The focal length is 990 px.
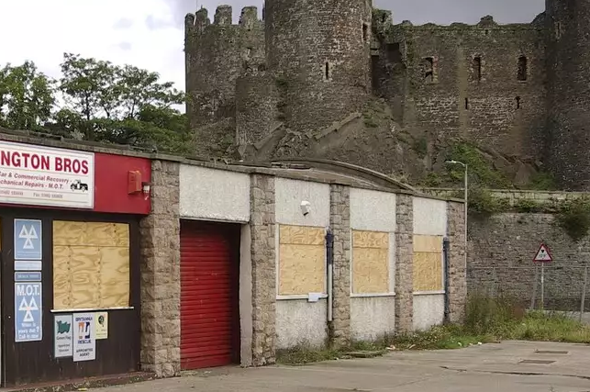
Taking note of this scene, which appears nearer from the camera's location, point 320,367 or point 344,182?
point 320,367

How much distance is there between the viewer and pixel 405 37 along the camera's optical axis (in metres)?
58.9

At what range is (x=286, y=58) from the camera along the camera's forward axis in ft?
174

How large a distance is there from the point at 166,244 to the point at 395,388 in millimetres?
4283

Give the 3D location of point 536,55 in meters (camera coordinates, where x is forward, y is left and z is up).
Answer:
(59.53, -13.20, 7.67)

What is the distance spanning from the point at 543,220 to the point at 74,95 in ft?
71.6

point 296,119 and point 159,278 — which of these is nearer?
point 159,278

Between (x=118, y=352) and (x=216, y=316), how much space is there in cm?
304

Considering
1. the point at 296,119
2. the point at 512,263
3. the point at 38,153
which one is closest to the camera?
the point at 38,153

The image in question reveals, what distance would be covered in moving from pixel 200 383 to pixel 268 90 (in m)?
38.9

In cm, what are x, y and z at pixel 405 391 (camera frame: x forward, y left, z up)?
(1466, -159, -285)

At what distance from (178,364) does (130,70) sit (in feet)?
108

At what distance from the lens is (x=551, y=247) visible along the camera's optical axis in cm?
4573

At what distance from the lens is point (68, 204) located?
14283 mm

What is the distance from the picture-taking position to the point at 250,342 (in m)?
18.2

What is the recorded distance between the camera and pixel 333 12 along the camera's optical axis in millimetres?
52288

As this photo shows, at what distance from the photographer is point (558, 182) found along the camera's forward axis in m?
57.2

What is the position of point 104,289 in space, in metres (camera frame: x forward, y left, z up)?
(15.02, 2.92, -1.42)

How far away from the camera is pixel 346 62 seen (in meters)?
52.7

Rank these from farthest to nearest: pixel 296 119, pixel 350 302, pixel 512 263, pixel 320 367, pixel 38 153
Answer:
pixel 296 119 → pixel 512 263 → pixel 350 302 → pixel 320 367 → pixel 38 153

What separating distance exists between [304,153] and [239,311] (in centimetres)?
3327

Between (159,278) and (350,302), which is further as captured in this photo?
(350,302)

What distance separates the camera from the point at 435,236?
26.5 meters
